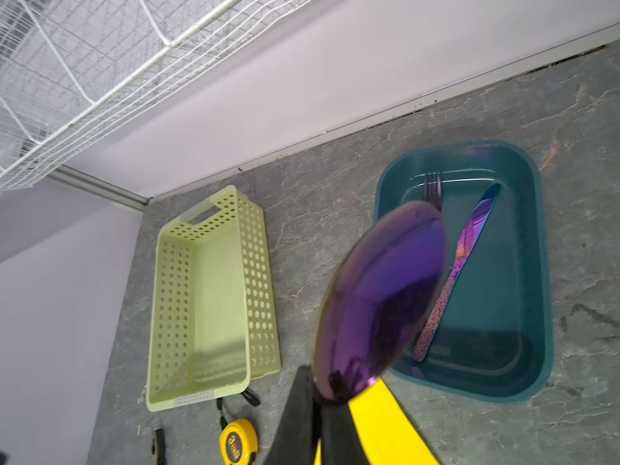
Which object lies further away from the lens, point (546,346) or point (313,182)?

point (313,182)

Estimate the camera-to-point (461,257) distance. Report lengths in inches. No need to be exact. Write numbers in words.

thirteen inches

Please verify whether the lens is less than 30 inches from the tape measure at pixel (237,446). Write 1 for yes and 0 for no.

1

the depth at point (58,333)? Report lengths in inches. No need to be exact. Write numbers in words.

twenty-four inches

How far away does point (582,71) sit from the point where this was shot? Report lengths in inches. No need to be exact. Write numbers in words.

thirteen inches

